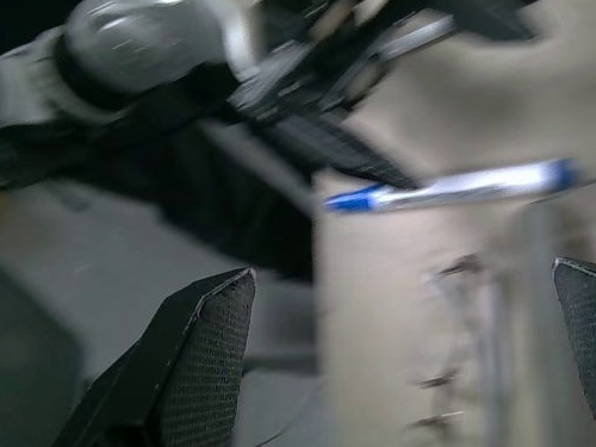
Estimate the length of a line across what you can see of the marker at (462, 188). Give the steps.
Physical size ≈ 13.0 cm
Edge pixels: (328, 208), (576, 172)
Apparent size = √((576 - 328)² + (208 - 172)²) = 251 px
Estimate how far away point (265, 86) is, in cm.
20.3
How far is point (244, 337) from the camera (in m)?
0.10
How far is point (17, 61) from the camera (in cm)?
27.3
